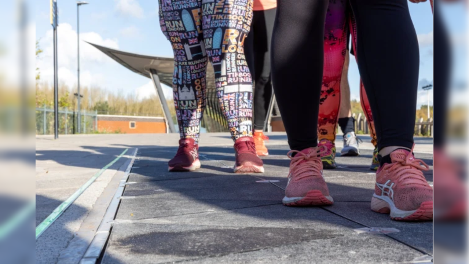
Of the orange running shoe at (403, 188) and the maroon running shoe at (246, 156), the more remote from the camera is the maroon running shoe.
